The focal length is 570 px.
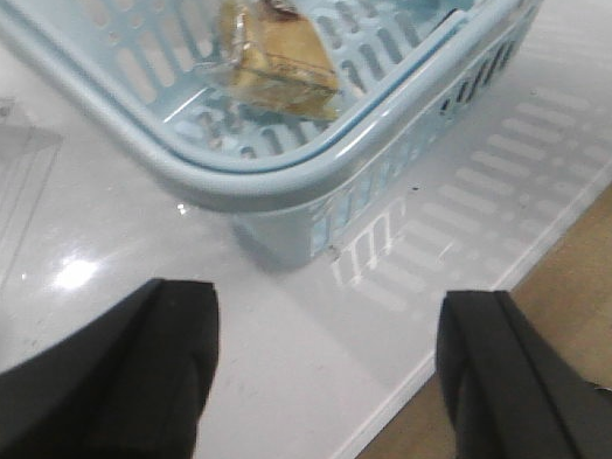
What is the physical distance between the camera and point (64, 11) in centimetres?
32.3

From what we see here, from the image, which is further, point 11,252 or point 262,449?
point 11,252

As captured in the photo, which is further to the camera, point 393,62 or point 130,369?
point 393,62

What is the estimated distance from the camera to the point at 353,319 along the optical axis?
377 millimetres

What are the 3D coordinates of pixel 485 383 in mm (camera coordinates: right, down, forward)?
(26, 22, 85)

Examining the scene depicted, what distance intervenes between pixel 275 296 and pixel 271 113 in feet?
0.467

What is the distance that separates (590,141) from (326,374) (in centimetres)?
25.5

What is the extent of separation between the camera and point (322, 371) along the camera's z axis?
1.200ft

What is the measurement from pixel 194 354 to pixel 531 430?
0.171ft

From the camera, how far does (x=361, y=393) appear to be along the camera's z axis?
36.0 centimetres

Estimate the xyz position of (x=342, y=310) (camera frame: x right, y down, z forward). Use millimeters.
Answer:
(24, 53, 380)

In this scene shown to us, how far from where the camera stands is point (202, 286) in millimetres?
114

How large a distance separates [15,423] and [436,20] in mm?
455

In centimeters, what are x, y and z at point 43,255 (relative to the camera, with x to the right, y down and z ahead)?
(-18.2, 1.7, 41.2)

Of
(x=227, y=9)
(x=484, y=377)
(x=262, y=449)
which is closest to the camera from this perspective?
(x=484, y=377)

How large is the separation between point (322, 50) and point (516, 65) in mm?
159

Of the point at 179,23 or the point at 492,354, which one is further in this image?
the point at 179,23

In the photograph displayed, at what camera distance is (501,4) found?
0.758 feet

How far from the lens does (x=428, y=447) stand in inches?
42.95

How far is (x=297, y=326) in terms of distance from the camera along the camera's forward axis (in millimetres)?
378

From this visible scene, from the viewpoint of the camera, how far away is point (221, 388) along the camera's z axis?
36.7 cm

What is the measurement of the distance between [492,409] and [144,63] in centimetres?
37.0

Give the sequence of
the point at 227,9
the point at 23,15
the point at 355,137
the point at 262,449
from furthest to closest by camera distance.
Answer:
the point at 227,9 → the point at 262,449 → the point at 23,15 → the point at 355,137
